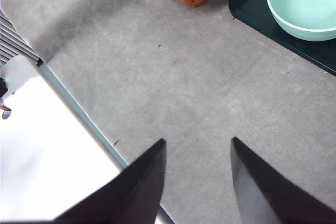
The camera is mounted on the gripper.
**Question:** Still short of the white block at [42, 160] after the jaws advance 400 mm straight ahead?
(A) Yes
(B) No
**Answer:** (B)

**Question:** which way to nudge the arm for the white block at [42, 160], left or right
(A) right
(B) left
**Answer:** (B)

